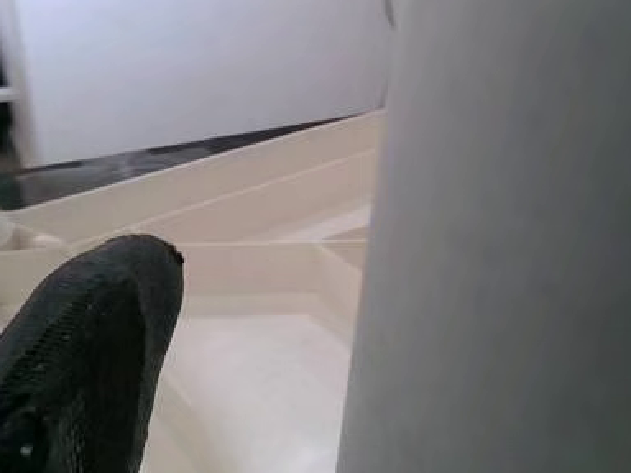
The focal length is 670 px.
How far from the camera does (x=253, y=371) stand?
30.2cm

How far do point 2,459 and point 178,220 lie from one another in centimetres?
33.4

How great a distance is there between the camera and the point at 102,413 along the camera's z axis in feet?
0.23

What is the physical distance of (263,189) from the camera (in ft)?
1.36

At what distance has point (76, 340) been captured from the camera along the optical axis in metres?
0.07

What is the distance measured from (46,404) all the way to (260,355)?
9.87 inches

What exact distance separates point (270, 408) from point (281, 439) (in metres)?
0.02

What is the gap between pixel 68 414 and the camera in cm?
6.6

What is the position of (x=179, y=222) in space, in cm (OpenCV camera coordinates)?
(-8.0, -0.8, 38.8)

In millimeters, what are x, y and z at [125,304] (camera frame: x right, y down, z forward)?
(-22, 8, 79)

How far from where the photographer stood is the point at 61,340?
0.07 metres

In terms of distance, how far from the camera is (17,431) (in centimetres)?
6.0

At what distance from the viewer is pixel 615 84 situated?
0.176 ft

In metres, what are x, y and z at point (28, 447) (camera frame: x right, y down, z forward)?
(-0.026, 0.019, 0.060)

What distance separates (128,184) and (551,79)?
0.37 metres

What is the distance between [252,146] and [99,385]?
38.0cm

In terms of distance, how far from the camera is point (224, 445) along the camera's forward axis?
263 millimetres
